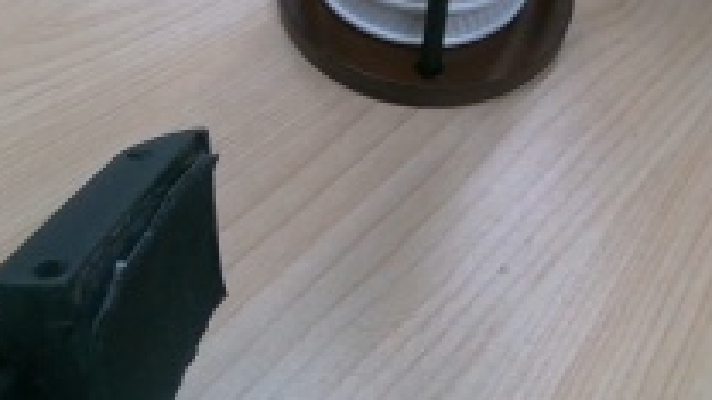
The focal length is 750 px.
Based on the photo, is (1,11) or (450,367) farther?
(1,11)

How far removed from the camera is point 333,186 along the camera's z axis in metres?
0.226

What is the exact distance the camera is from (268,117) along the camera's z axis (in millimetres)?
239

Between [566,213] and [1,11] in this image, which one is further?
[1,11]

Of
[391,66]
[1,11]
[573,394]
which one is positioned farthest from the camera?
[1,11]

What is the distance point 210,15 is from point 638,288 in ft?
0.553

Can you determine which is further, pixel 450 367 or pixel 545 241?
pixel 545 241

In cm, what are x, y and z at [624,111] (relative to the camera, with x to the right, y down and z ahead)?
(9.2, -3.0, 24.6)

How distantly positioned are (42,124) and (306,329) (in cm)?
10.6

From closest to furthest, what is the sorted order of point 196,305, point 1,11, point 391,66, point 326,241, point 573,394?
point 196,305 < point 573,394 < point 326,241 < point 391,66 < point 1,11

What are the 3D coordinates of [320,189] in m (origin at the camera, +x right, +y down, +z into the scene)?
(-0.010, -0.003, 0.226)

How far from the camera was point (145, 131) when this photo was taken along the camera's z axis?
234mm

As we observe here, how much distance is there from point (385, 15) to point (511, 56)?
45 millimetres

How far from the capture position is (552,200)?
227mm

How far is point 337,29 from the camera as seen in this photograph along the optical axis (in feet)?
0.806

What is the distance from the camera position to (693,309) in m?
0.209

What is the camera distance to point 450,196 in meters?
0.226

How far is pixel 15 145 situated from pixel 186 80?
0.055 meters

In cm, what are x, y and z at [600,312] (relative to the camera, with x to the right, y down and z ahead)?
(6.9, 3.1, 20.7)

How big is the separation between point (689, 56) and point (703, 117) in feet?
0.094

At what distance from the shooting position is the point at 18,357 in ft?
0.222

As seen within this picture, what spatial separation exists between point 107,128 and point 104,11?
0.051m

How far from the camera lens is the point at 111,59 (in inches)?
9.80
